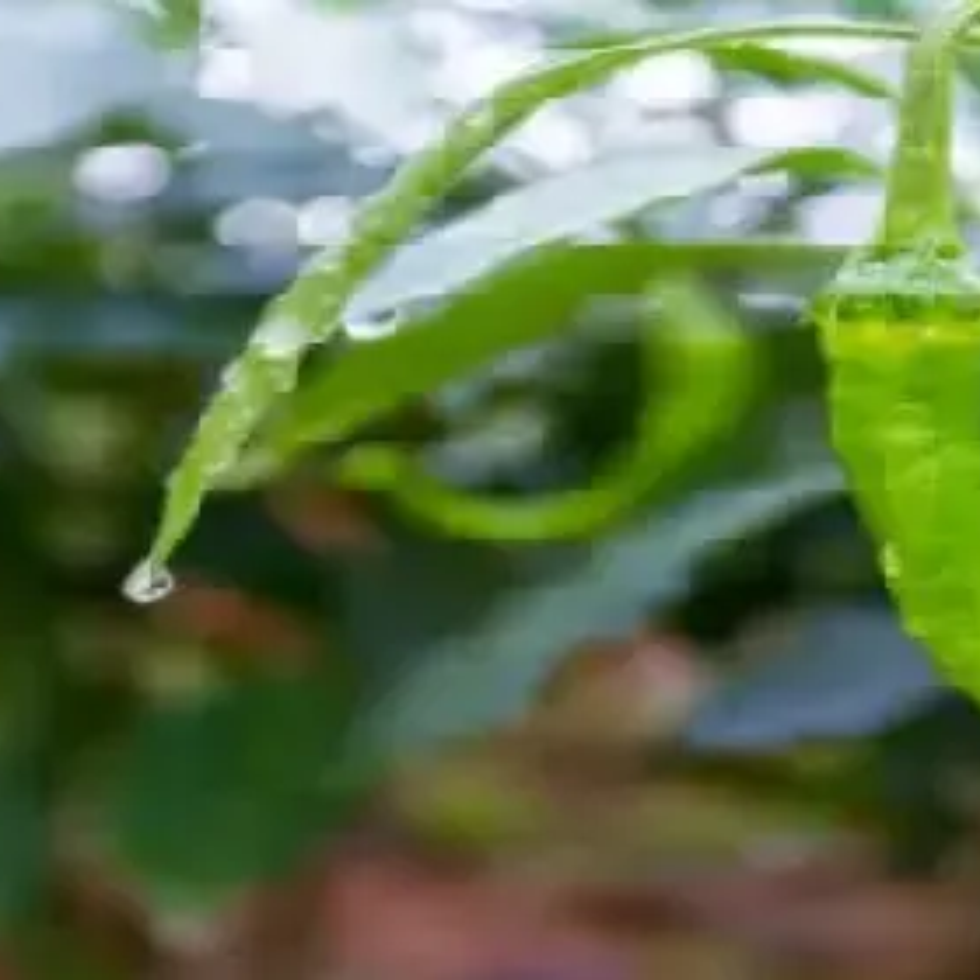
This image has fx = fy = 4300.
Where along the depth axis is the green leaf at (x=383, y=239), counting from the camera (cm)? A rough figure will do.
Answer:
40
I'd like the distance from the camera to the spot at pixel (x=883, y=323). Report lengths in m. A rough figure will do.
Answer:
0.40
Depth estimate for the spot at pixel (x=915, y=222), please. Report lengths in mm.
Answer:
402
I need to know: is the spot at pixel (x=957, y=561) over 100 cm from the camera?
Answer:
No.
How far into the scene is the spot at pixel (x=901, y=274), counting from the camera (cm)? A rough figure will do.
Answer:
40
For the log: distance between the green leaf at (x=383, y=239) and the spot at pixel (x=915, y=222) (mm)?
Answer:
50
